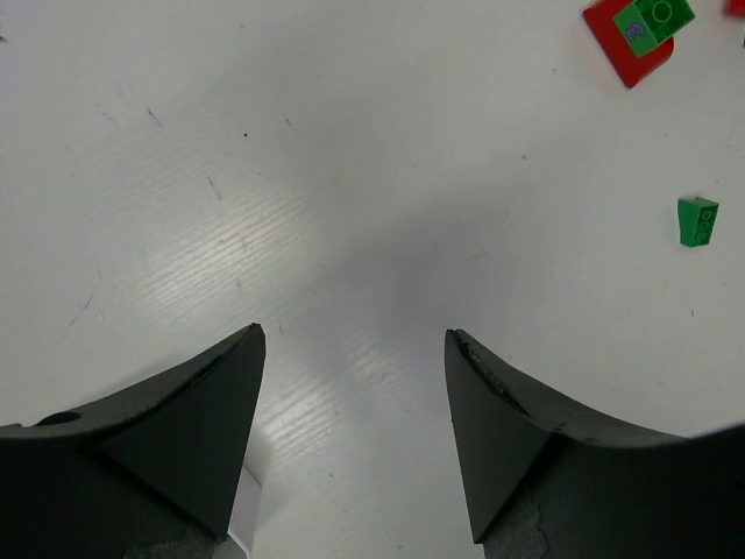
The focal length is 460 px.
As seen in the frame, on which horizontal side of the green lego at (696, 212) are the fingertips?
Left
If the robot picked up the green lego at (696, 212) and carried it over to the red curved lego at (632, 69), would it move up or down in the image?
Up
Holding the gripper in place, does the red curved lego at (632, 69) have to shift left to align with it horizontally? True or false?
True
